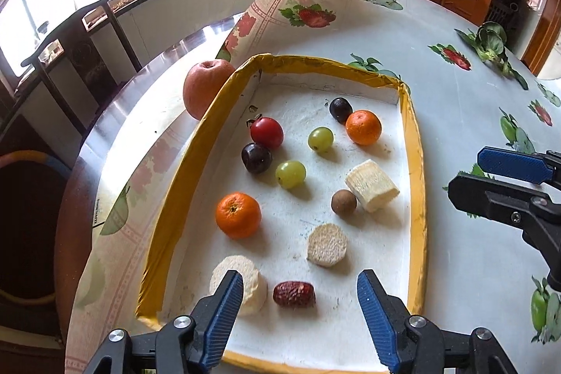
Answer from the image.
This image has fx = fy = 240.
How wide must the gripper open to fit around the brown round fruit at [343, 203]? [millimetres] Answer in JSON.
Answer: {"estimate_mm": 21}
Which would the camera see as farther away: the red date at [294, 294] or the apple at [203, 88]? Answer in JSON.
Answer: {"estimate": "apple"}
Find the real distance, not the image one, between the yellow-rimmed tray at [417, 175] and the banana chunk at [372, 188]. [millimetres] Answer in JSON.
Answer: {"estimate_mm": 46}
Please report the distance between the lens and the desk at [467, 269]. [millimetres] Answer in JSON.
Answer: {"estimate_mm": 179}
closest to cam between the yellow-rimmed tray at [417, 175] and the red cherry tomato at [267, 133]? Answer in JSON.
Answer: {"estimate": "yellow-rimmed tray"}
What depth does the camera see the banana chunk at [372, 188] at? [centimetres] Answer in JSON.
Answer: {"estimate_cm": 18}
